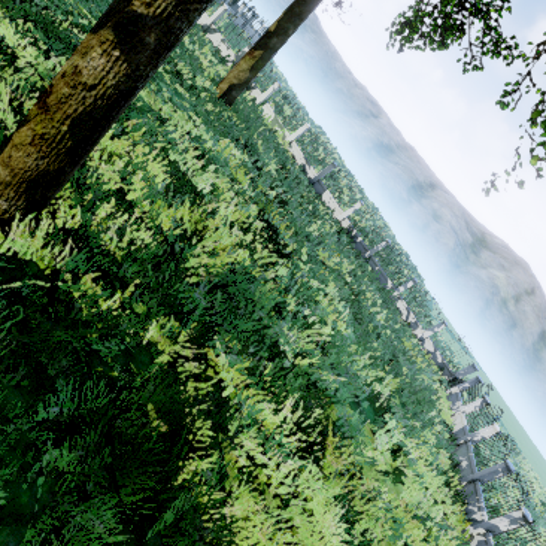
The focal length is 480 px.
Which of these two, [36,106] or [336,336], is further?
[336,336]

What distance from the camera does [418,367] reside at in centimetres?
2616

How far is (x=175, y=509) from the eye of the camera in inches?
252

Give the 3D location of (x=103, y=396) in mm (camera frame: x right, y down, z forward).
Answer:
(-2388, 1726, 6443)

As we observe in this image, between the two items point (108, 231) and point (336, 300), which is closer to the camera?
point (108, 231)

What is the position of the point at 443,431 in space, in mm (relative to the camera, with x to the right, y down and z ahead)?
(7611, 7226, 22388)

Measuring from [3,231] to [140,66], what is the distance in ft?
10.9

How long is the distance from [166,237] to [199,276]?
1.24m

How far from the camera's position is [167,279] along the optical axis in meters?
9.57

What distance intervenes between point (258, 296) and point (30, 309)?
6932 mm

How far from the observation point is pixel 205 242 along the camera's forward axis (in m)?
11.9

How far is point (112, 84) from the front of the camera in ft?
18.5

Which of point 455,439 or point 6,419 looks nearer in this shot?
point 6,419

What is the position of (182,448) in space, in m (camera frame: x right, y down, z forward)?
(-1.47, 2.81, 7.47)

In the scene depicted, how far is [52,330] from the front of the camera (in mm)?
6639

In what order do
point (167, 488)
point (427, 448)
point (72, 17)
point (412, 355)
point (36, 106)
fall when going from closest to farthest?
point (36, 106) < point (167, 488) < point (72, 17) < point (427, 448) < point (412, 355)

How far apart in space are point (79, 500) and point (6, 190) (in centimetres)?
427

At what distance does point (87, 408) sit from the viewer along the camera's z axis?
6282 mm

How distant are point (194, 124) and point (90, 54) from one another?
12998mm

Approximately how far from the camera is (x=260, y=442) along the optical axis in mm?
9432

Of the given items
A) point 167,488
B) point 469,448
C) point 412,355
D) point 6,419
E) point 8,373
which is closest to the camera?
point 6,419

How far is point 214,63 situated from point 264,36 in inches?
149

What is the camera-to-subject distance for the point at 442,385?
2840 centimetres
